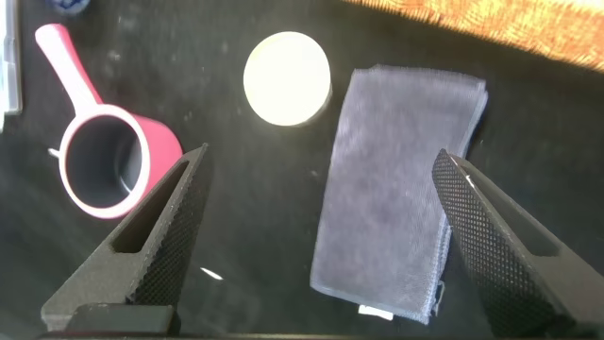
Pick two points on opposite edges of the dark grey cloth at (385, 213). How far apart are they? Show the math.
True size ≈ 17.9 cm
Opposite edges: (363, 303), (423, 69)
Apparent size = √((423 − 363)² + (303 − 69)²) = 242 px
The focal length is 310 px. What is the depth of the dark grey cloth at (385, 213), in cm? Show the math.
Distance = focal length × true size ÷ apparent size = 310 × 17.9 ÷ 242 = 22.9 cm
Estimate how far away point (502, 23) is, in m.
0.203
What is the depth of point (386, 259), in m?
0.228
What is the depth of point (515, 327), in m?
0.076
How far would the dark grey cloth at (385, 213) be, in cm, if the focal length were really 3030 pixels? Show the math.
Distance = focal length × true size ÷ apparent size = 3030 × 17.9 ÷ 242 = 224.1 cm
